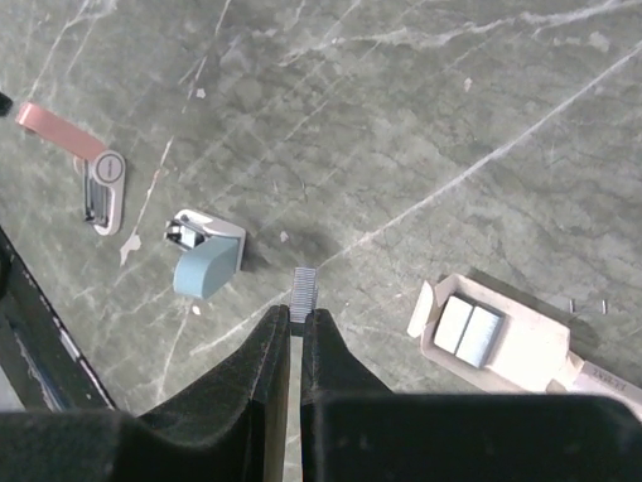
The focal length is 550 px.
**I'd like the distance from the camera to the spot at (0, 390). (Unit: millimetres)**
about 562 millimetres

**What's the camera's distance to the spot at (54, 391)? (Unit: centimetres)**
about 49.4 centimetres

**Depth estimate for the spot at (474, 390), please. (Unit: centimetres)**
about 26.3 centimetres

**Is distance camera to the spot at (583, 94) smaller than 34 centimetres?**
yes

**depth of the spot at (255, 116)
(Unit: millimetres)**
about 325 millimetres

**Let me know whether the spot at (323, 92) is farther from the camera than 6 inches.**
yes

